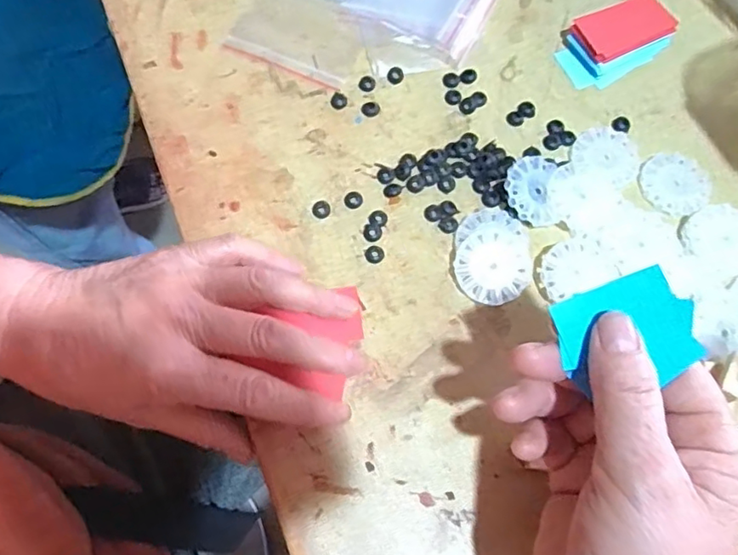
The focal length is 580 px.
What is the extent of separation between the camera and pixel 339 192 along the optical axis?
1.075ft

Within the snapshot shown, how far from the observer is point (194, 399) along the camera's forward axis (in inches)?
10.02

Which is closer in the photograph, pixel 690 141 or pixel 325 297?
pixel 325 297

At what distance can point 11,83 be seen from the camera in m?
0.419

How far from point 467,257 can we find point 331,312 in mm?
79

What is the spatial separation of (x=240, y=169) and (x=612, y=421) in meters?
0.234

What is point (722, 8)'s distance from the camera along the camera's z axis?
39.3 centimetres

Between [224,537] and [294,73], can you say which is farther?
[224,537]

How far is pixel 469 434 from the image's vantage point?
0.284 metres

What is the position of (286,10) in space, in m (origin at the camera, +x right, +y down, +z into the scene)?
(-0.053, -0.172, 0.372)

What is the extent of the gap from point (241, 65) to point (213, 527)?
33.5cm

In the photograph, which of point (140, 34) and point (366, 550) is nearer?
point (366, 550)

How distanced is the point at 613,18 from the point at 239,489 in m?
0.436

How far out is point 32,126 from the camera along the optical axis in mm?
458

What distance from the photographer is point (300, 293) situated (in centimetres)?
28.2

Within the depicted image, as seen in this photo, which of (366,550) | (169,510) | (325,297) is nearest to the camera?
(366,550)

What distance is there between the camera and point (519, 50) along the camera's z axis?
1.226ft

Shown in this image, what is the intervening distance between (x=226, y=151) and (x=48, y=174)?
25.6 centimetres

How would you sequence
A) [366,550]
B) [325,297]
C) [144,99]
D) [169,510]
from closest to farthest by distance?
1. [366,550]
2. [325,297]
3. [144,99]
4. [169,510]

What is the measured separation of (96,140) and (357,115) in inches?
12.12

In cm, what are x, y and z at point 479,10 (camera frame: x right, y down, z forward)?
(7.2, -17.3, 37.4)

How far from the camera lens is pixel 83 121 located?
51.0cm

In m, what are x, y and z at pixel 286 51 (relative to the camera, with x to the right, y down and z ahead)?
(-0.051, -0.142, 0.362)
